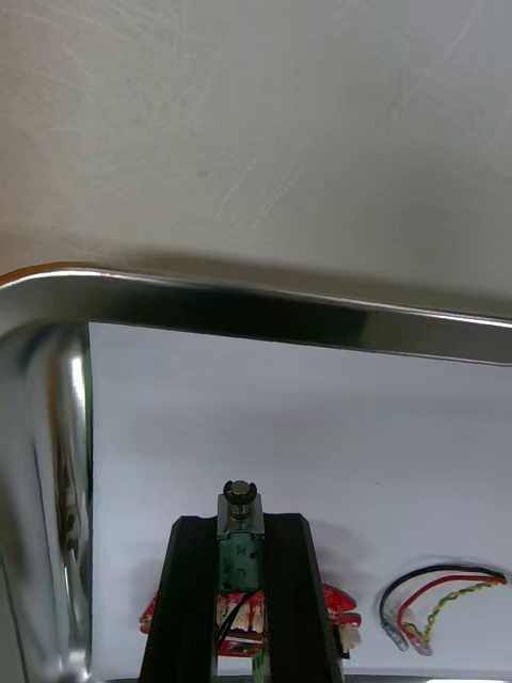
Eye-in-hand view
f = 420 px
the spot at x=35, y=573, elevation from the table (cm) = 1.7
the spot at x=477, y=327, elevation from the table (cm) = 3.1
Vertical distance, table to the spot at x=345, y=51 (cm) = 0.0
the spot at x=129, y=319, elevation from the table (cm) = 3.1
